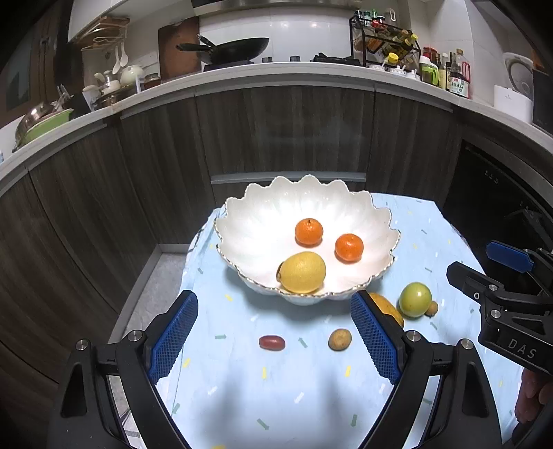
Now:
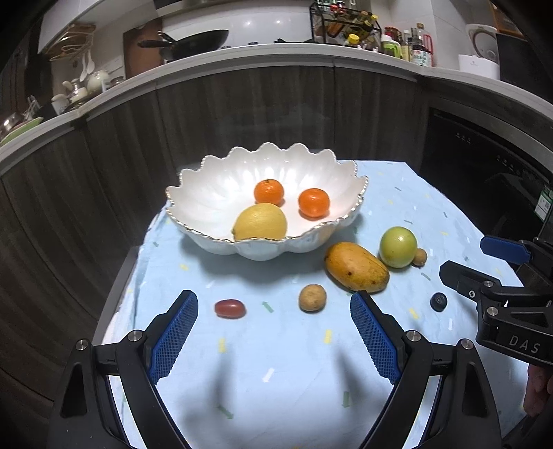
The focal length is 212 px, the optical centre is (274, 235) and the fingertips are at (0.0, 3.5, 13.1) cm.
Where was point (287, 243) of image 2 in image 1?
[327, 297]
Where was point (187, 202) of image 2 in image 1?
[232, 234]
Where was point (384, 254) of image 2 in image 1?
[402, 306]
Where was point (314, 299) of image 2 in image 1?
[342, 342]
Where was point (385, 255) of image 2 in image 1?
[404, 306]
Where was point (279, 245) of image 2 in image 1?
[320, 298]
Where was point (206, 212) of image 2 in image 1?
[249, 244]
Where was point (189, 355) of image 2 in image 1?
[233, 377]
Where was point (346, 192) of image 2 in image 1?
[379, 239]
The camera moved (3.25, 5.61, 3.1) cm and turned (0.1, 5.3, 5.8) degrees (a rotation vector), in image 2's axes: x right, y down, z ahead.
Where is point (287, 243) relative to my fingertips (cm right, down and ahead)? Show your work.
Same point in image 1: (327, 297)
Lens distortion: small
Corrected for the turn = (327, 297) rotated by (-0.1, -5.3, -5.8) degrees = (312, 292)
Disparity in y = 292 - 243 = 49 px
Pixels from centre = 292 - 235 = 57 px
Depth = (focal length · move down - pixels from centre · move ahead) / disparity = (212 · 5.61 - 57 · 3.1) / 49 = (1189.32 - 176.7) / 49 = 1012.62 / 49 = 20.7 cm
Right of the camera = (x - centre x) · depth / focal length = (287 - 274) · 20.7 / 212 = 1.3 cm
Down from the camera = (y - centre y) · depth / focal length = (243 - 235) · 20.7 / 212 = 0.8 cm
Offset = (right, down, depth) - fingertips = (1.3, 0.8, 20.7) - (0.0, 3.5, 13.1) = (1.3, -2.7, 7.6) cm
If I closed now, would that point be between the fingertips? no
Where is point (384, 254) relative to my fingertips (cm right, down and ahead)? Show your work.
Same point in image 1: (402, 306)
Lens distortion: too large to triangulate
Depth by eye ≈ 21.8 cm
Right of the camera ≈ 12.5 cm
Down from the camera ≈ 2.1 cm
Offset = (right, down, depth) - fingertips = (12.5, 2.1, 21.8) - (0.0, 3.5, 13.1) = (12.5, -1.4, 8.7) cm
If I closed now, would that point be between the fingertips? no
